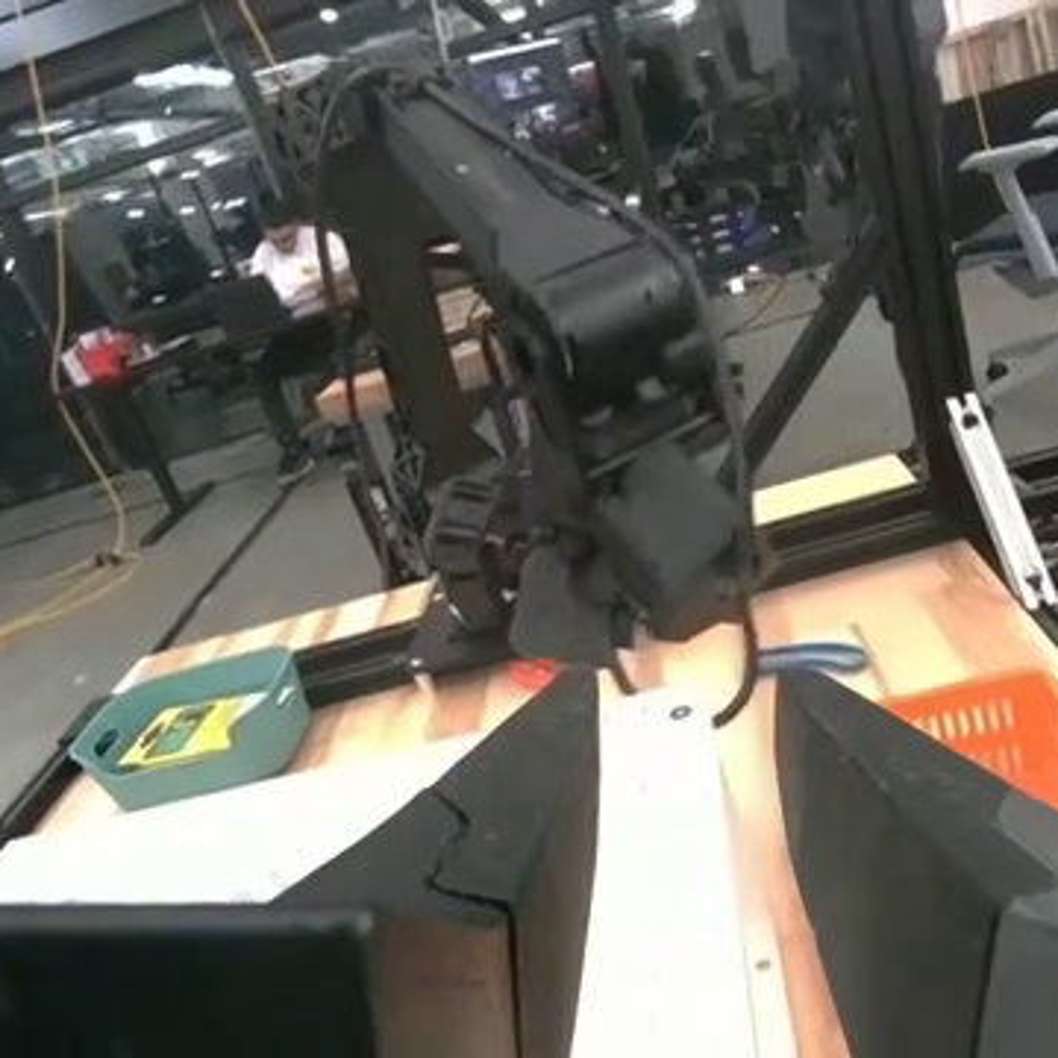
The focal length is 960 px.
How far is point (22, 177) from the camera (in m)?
4.09
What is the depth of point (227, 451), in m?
4.60
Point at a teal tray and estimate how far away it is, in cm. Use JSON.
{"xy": [254, 674], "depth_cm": 72.2}
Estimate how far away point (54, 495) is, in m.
4.67
